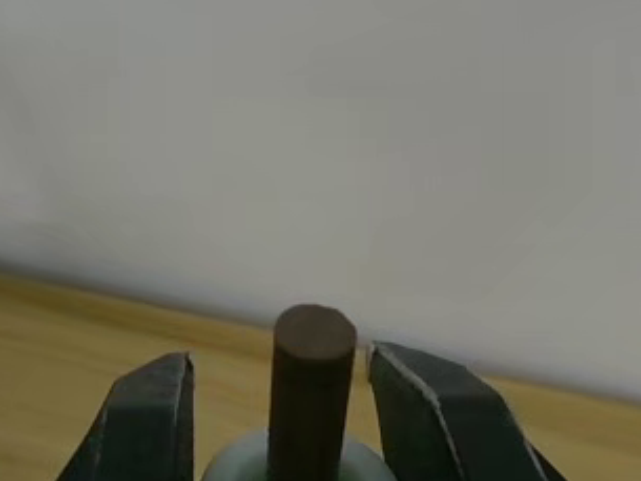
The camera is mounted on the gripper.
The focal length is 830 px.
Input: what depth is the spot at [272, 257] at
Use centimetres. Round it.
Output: 27 centimetres.
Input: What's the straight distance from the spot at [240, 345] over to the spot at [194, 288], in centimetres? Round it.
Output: 4 centimetres.
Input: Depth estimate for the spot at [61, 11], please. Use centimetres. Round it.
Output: 22 centimetres.
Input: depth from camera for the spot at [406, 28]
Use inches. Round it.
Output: 8 inches.
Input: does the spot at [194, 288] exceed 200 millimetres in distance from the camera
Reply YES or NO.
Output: YES.
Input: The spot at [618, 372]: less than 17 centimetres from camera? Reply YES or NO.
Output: NO.
